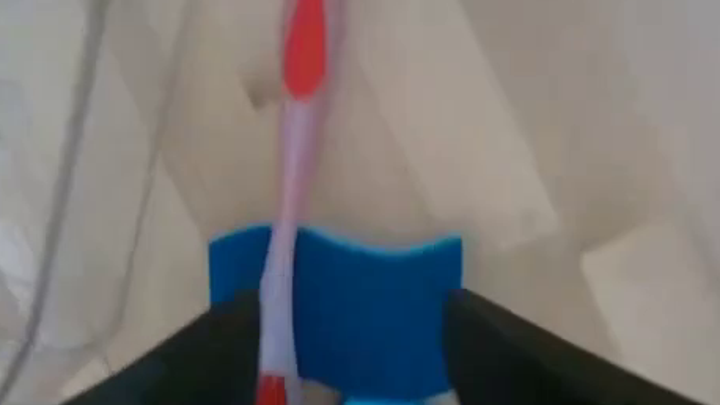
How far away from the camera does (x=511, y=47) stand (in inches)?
8.51

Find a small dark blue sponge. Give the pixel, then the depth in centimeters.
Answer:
(367,319), 20.5 centimeters

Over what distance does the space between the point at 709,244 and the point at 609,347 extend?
5.6 cm

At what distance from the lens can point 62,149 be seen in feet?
0.715

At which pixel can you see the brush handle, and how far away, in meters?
(275,341), 0.201 meters

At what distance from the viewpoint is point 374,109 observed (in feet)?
0.714

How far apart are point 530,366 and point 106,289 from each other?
0.662 ft

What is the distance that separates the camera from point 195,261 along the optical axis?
0.220m

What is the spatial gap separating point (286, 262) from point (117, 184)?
86 mm

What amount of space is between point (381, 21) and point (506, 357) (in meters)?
0.167

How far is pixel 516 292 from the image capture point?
0.717ft

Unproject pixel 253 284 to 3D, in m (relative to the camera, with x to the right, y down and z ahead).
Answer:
(-0.045, 0.034, 0.209)

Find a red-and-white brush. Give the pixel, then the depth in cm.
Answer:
(285, 264), 20.4 cm

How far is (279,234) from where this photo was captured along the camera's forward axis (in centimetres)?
21.0

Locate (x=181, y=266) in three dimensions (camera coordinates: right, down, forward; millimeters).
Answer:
(-80, 28, 220)

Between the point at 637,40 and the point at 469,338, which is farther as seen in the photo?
the point at 637,40

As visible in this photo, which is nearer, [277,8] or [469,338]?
[469,338]

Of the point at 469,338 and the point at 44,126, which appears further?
the point at 44,126

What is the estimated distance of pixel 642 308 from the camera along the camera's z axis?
0.218 meters

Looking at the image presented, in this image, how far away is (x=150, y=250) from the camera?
0.220 meters
